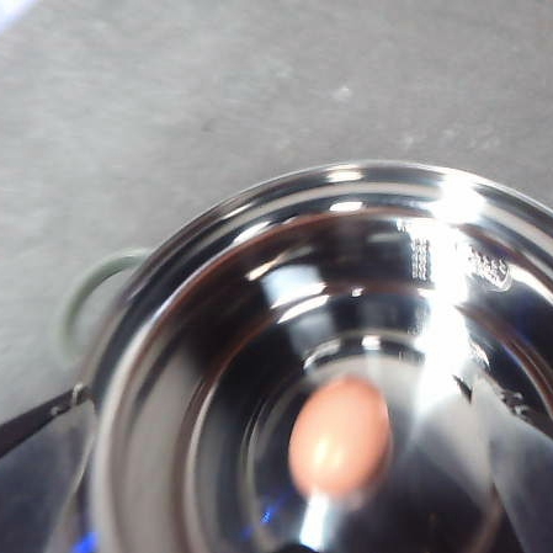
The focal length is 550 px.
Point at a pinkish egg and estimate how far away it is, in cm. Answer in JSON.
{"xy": [340, 436], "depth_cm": 24.9}
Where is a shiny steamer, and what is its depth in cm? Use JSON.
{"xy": [354, 173], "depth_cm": 24.6}
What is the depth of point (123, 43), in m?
0.568
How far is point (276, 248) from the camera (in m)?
0.255
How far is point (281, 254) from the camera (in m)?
0.258
